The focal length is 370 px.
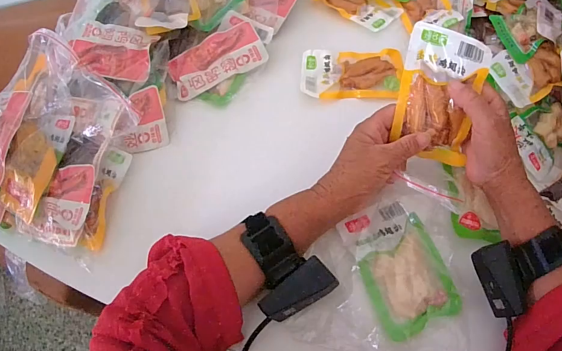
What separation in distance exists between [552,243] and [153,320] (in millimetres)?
347

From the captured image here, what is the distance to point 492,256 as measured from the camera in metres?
0.277

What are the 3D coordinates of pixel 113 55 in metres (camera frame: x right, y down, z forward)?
(-0.240, -0.161, 0.464)

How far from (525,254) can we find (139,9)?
56.5cm

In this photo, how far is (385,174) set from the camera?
0.329m

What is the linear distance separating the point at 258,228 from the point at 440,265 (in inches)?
6.89

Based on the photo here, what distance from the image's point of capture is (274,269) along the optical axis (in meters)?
0.323

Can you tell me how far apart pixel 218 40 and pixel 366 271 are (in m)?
0.359

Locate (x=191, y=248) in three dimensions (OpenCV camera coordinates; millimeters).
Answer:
(-78, 63, 310)

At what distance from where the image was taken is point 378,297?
0.323 m

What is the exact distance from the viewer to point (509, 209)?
0.287 meters

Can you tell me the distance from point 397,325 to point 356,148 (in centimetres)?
17.0

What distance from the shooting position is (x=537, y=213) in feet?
0.881

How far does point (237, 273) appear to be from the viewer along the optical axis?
1.028ft

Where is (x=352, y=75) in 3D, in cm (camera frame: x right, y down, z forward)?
(8.9, -12.7, 45.1)

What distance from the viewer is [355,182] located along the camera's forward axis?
1.071 feet

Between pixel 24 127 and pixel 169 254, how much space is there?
0.887ft

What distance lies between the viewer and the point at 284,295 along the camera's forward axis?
12.57 inches
